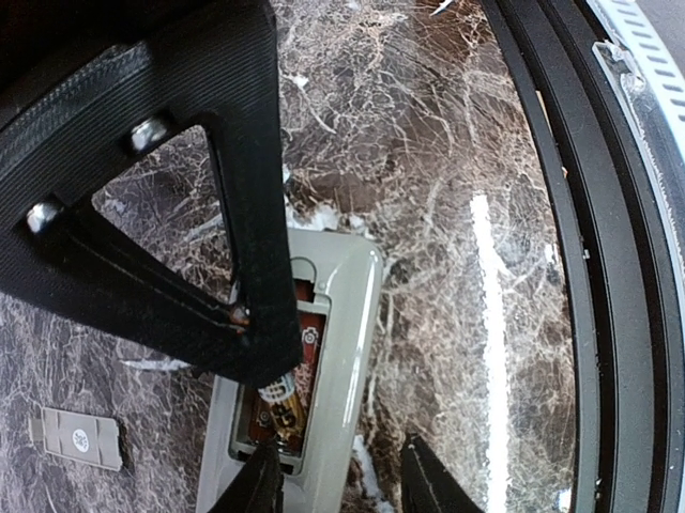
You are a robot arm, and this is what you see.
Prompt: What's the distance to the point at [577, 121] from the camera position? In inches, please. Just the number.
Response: 5.3

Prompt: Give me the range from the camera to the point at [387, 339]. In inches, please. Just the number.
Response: 4.9

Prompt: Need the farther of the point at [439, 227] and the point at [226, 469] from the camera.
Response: point at [439, 227]

